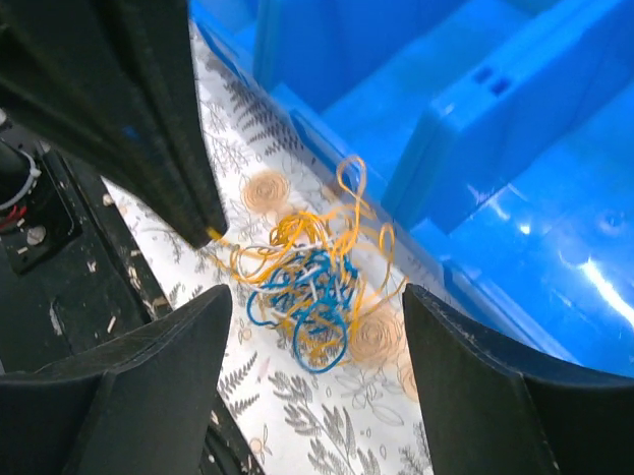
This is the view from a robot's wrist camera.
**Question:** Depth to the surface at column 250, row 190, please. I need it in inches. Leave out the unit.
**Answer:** 13.2

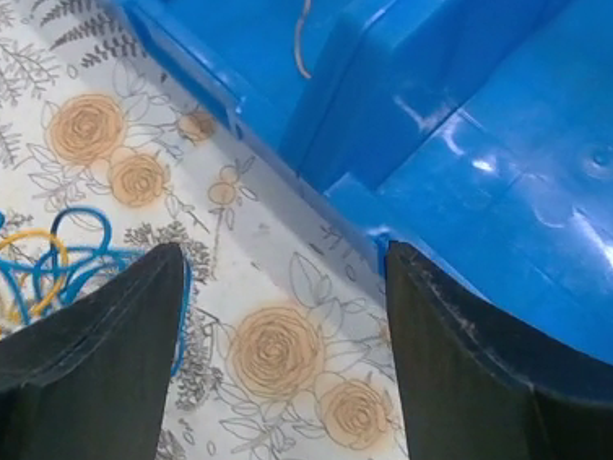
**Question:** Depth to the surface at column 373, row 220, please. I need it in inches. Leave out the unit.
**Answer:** 9.3

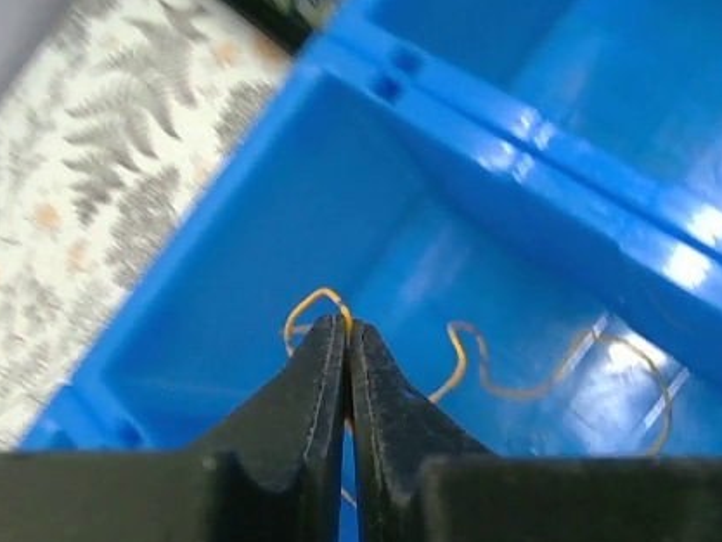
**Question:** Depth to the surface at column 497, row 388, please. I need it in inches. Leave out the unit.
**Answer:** 11.3

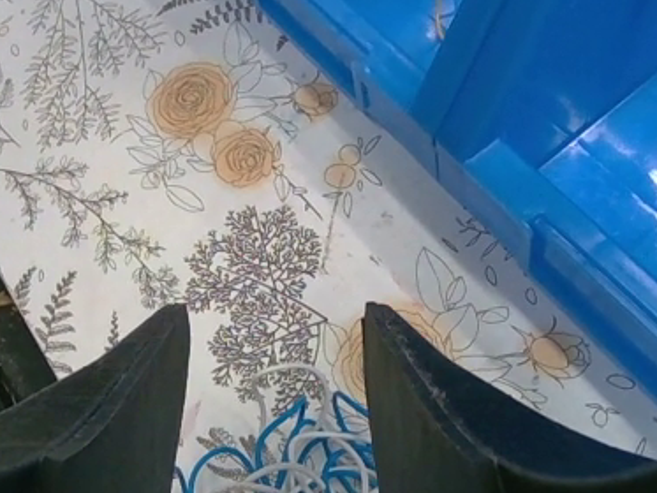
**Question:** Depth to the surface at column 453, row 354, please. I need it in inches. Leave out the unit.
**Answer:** 9.8

